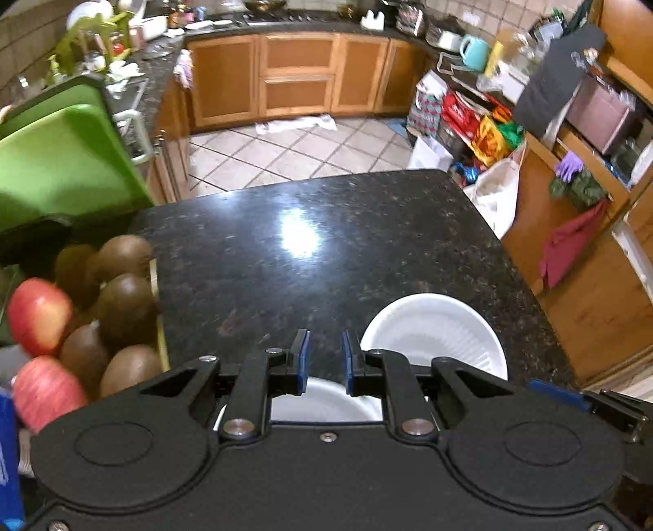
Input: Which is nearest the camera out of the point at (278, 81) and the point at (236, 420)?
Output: The point at (236, 420) sits closer.
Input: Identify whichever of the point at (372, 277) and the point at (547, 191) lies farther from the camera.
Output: The point at (547, 191) is further away.
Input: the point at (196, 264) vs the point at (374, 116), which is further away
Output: The point at (374, 116) is more distant.
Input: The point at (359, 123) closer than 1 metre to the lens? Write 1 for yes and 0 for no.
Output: 0
